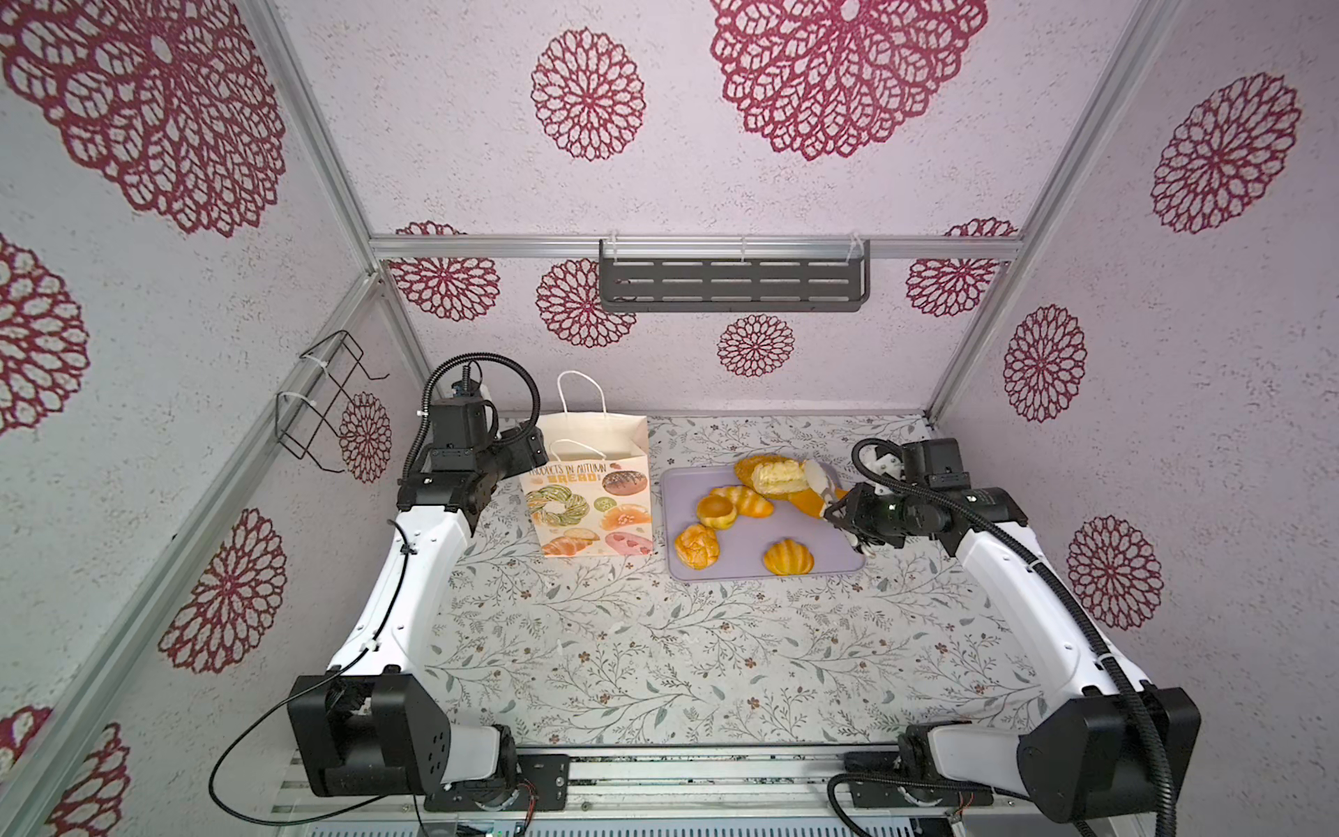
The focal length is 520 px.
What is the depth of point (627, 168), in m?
0.859
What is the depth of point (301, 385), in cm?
76.2
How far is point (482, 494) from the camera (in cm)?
59.2
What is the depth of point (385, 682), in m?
0.407
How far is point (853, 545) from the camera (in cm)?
74.0
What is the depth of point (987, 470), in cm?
110.1
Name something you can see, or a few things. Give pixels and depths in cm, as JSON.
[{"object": "lilac plastic tray", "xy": [741, 554], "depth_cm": 99.5}, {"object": "knotted golden bun", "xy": [697, 546], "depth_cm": 96.6}]
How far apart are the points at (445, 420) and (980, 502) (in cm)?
60.1
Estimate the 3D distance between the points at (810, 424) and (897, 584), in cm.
42.1
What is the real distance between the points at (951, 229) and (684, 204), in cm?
48.9
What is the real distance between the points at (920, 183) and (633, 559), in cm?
83.4
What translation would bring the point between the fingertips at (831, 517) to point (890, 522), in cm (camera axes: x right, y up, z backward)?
3.6, 0.6, 13.4
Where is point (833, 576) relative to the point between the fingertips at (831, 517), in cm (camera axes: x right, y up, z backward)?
5.0, -12.6, -14.9
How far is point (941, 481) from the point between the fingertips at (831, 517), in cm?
22.0
